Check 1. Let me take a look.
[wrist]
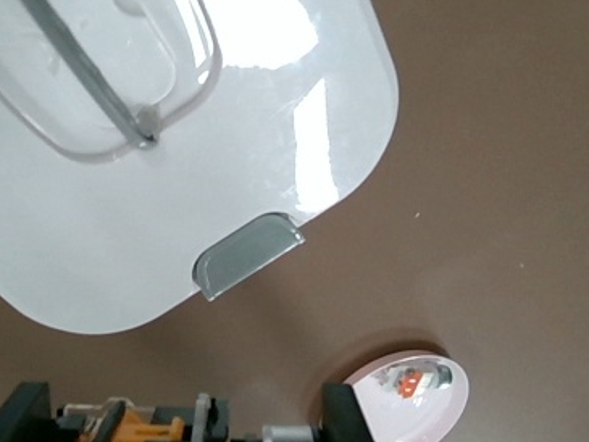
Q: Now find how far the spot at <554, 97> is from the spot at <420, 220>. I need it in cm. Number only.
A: 15.9
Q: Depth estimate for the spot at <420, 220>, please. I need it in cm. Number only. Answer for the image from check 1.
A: 59.9
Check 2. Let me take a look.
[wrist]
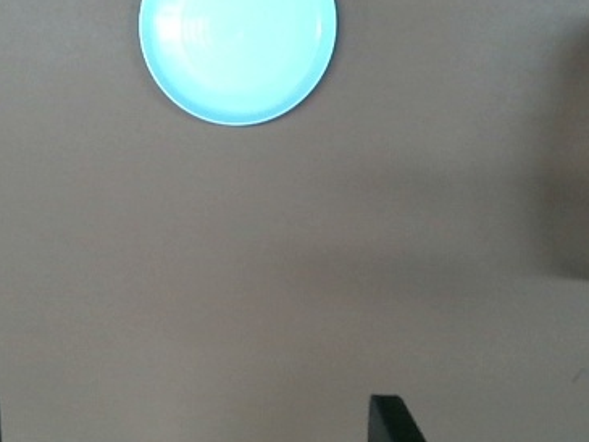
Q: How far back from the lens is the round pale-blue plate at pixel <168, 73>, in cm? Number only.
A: 59.0
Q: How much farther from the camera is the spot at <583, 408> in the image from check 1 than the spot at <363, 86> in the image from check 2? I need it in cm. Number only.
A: 27.6
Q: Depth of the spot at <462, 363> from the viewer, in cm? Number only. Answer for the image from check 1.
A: 74.0
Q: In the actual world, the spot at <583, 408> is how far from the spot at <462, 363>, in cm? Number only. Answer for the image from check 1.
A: 26.3
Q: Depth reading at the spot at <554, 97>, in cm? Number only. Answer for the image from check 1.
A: 57.9
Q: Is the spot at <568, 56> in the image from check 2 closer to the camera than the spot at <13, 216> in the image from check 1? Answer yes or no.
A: no
